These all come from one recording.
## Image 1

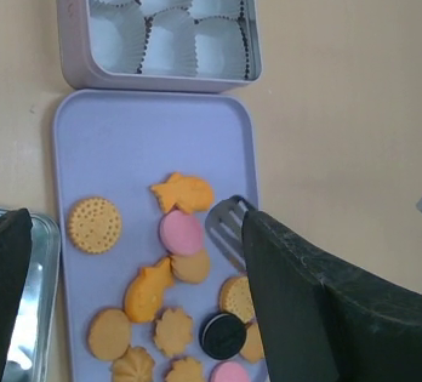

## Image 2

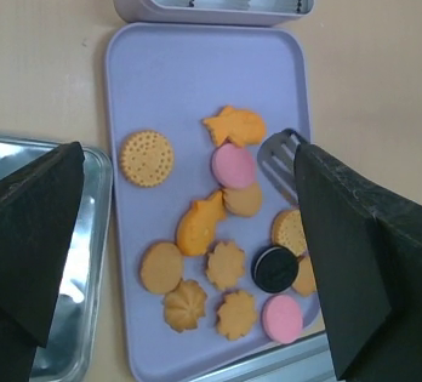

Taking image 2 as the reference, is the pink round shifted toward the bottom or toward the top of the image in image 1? Toward the bottom
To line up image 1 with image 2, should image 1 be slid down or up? Up
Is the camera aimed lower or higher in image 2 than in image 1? Lower
